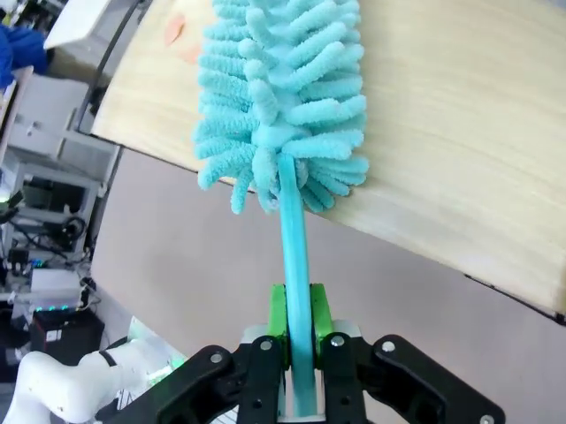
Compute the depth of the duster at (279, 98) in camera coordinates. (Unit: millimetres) 129 mm
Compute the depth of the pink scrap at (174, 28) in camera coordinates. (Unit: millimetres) 239 mm
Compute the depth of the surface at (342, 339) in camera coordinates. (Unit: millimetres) 104 mm
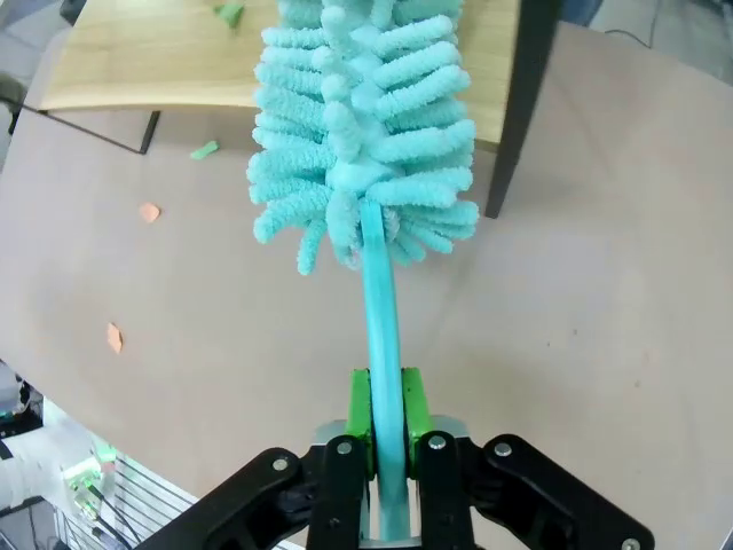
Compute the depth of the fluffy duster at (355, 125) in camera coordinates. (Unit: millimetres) 123 mm
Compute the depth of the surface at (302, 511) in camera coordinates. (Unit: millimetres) 96 mm
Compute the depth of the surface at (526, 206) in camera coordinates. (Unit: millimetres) 332 mm
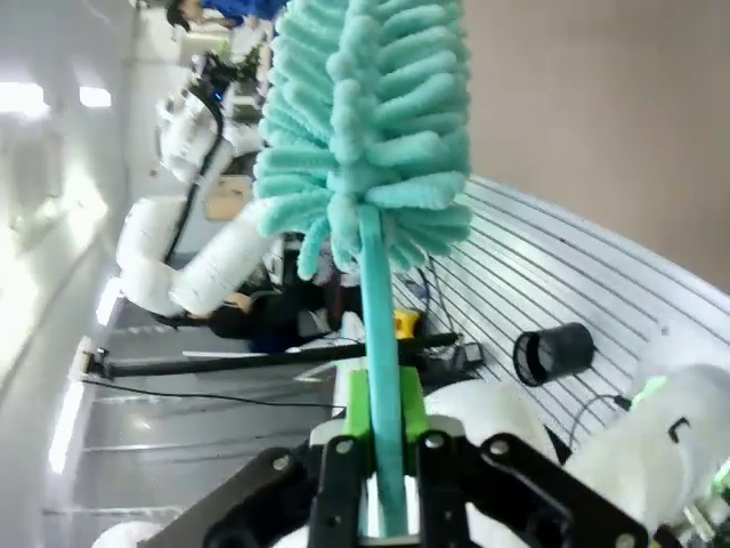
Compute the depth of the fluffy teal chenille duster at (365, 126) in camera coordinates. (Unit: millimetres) 125 mm
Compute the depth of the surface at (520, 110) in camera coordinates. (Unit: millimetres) 458 mm
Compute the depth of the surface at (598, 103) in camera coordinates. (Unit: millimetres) 346 mm
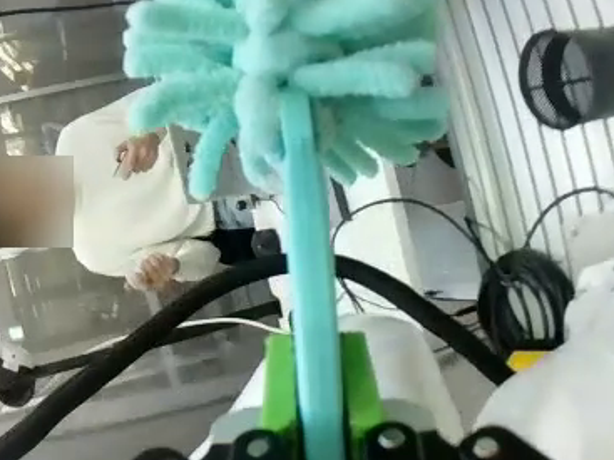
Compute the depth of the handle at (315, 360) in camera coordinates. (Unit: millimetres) 121 mm
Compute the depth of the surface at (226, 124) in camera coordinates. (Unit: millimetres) 147 mm
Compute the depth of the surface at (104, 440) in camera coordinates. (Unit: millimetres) 2326 mm
